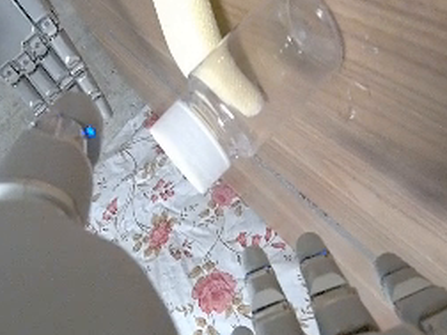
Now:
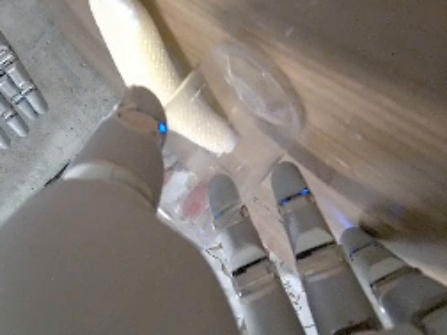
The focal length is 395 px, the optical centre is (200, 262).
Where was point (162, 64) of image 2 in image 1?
[208, 23]
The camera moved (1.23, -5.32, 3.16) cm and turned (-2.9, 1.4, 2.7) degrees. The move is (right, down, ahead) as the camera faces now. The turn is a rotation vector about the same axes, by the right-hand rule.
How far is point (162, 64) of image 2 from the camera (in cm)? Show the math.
Match in image 1: (208, 23)
Lens distortion: small, but non-square pixels can throw off triangulation
Depth by eye ≈ 20.4 cm
